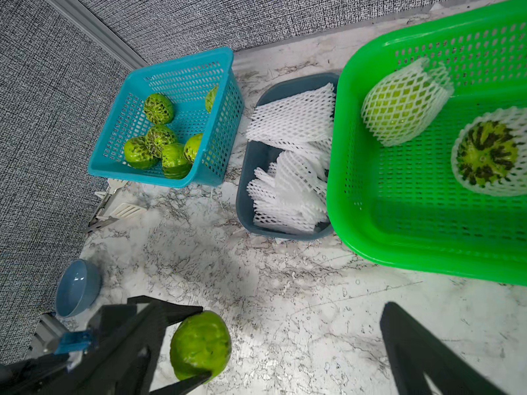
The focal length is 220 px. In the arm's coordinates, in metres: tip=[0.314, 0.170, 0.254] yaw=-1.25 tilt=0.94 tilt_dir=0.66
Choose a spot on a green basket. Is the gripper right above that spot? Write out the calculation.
Green basket: pixel (414, 239)
Going straight down, the gripper lands at: (353, 301)
Gap right in the image ≈ 0.087 m
Gap up in the image ≈ 0.070 m
Image right, in the arm's axes = (cos(yaw), sin(yaw)) = (cos(-1.25), sin(-1.25)) = (0.315, -0.949)
Image up, in the arm's axes = (-sin(yaw), cos(yaw)) = (0.949, 0.315)
Move = gap right × image right + gap up × image up = 0.087 × (0.315, -0.949) + 0.070 × (0.949, 0.315) = (0.094, -0.061) m
New position = tip + move = (0.314, 0.170) + (0.094, -0.061) = (0.408, 0.109) m
Distance to move = √(0.094² + (-0.061)²) = 0.112 m
Lined up (within 0.02 m)? 0.112 ≥ 0.02, so no
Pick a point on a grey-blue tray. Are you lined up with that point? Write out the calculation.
Grey-blue tray: pixel (276, 232)
Going straight down, the gripper lands at: (353, 301)
Gap right in the image ≈ -0.093 m
Gap up in the image ≈ 0.087 m
Image right, in the arm's axes = (cos(yaw), sin(yaw)) = (cos(-1.25), sin(-1.25)) = (0.315, -0.949)
Image up, in the arm's axes = (-sin(yaw), cos(yaw)) = (0.949, 0.315)
Move = gap right × image right + gap up × image up = -0.093 × (0.315, -0.949) + 0.087 × (0.949, 0.315) = (0.053, 0.116) m
New position = tip + move = (0.314, 0.170) + (0.053, 0.116) = (0.367, 0.286) m
Distance to move = √(0.053² + 0.116²) = 0.128 m
Lined up (within 0.02 m)? 0.128 ≥ 0.02, so no
